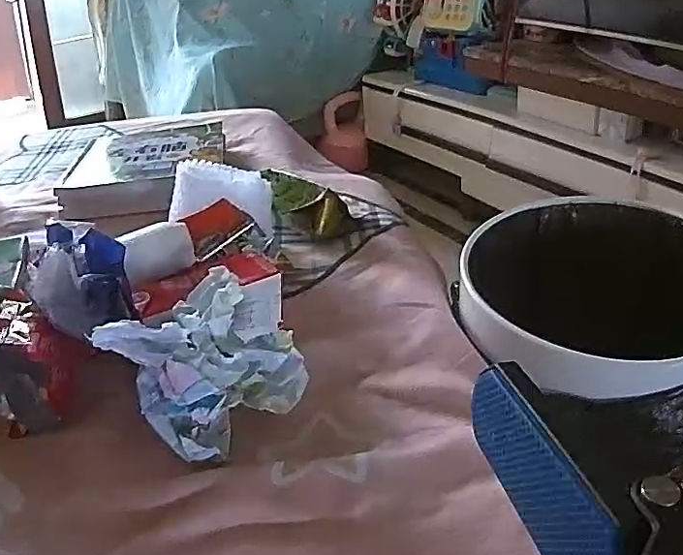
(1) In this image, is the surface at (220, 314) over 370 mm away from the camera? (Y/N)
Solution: N
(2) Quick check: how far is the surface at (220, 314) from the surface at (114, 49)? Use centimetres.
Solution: 221.0 cm
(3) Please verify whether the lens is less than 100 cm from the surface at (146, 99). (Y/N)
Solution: N
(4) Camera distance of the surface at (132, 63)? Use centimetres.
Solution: 206.6 cm
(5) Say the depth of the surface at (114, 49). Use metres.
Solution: 2.104 m
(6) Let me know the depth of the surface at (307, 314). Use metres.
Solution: 0.367 m
